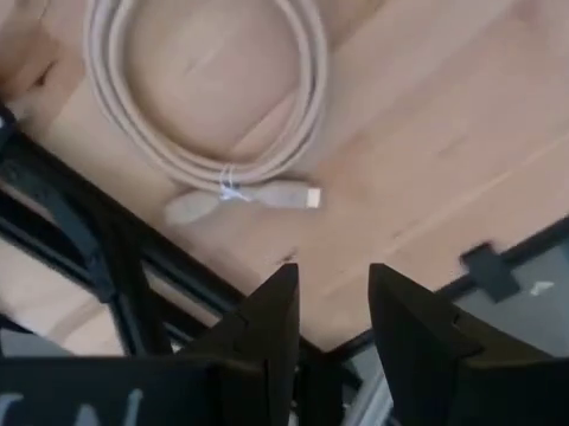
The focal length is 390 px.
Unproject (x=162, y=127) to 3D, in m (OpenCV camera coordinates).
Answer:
(-0.077, -0.055, 0.248)

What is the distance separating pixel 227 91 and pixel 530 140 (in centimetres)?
19.1

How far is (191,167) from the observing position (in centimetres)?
24.9

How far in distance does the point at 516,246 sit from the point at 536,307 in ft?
0.243

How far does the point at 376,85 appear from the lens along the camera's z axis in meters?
0.224

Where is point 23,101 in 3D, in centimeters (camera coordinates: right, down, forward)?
(-16.3, -7.0, 24.5)

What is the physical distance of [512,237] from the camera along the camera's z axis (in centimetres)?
27.5

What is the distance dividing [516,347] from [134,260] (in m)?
0.243

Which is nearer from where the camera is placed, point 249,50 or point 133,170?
point 249,50

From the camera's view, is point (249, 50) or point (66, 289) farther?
point (66, 289)

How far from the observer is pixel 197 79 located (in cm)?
23.0

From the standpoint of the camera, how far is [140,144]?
0.801 feet

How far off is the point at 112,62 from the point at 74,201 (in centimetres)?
9.5

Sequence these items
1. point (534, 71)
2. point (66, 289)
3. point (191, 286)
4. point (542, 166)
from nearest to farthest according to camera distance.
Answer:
point (534, 71) → point (542, 166) → point (191, 286) → point (66, 289)

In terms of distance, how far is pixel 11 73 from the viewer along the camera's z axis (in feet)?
0.775

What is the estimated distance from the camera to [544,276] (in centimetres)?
29.3

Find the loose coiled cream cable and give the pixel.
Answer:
(204,101)

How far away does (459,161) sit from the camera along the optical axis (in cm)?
24.6
